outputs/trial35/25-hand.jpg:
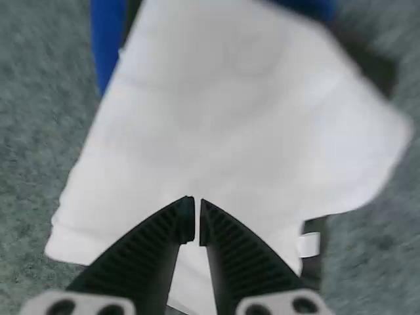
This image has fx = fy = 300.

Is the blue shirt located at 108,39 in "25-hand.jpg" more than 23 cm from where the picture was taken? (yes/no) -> No
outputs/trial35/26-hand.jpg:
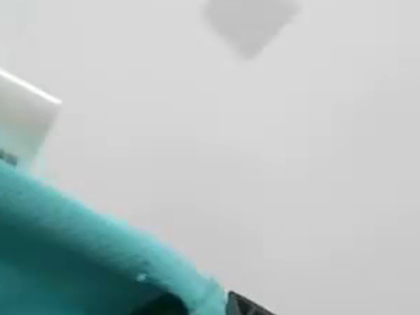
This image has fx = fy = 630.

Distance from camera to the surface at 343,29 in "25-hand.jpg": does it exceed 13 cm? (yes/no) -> Yes
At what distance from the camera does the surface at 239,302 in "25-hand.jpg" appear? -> Looks like 7.8 cm.
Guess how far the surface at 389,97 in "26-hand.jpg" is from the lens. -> I'd say 53.1 cm.
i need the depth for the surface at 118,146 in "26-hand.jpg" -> About 56.3 cm from the camera.
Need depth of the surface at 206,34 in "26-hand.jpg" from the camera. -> About 53.3 cm from the camera.
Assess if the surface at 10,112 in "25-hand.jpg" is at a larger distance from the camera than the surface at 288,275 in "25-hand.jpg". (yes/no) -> Yes
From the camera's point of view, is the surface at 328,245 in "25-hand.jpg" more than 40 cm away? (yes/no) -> No
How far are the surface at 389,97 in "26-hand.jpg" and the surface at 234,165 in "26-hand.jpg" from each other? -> I'd say 14.6 cm.
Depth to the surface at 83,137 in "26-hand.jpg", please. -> Around 56.4 cm.
